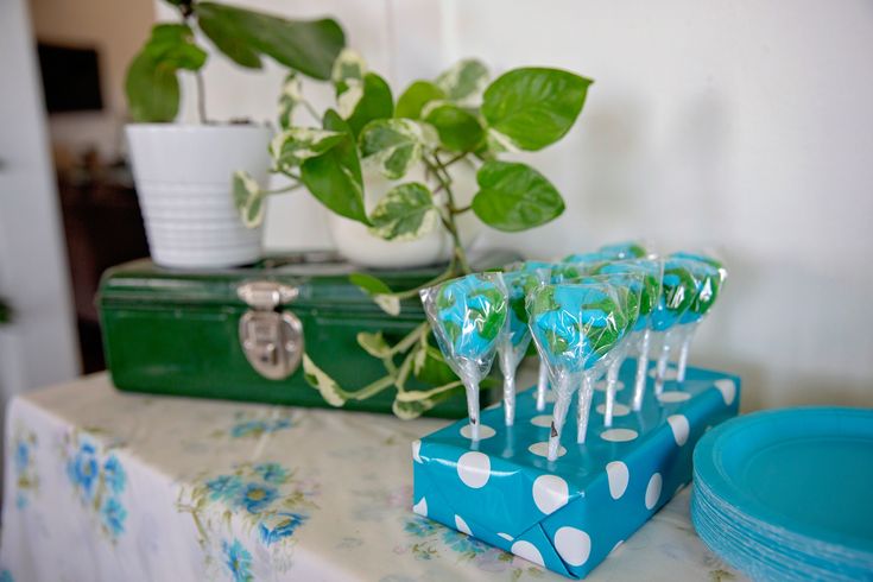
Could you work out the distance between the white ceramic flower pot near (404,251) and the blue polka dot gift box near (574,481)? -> ~26.0 cm
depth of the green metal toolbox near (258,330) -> ~65.9 cm
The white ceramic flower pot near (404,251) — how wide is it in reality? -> ~10.9 cm
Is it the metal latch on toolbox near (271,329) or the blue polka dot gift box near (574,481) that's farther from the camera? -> The metal latch on toolbox
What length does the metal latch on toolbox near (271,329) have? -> ~7.6 cm
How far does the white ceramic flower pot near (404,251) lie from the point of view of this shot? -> ~65.0 cm
